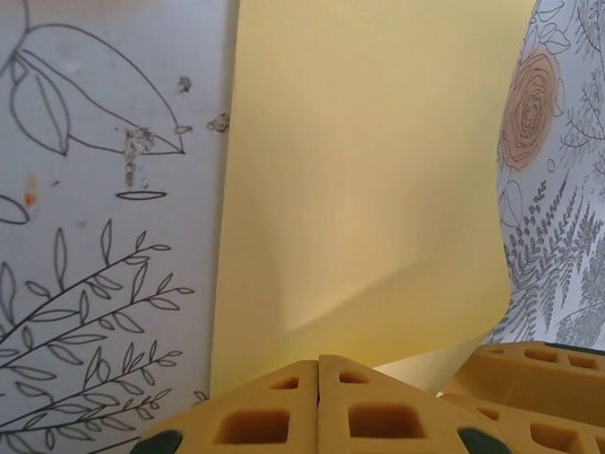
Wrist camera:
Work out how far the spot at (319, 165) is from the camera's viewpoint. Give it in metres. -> It's 0.093 metres away.
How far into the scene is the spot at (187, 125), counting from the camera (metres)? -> About 0.072 metres from the camera.
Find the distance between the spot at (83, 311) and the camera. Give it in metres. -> Maybe 0.071 metres.
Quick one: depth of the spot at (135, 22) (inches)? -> 2.5 inches or so.
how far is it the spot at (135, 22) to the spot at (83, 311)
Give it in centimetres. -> About 4.5 centimetres.
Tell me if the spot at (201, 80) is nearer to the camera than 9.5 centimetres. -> yes
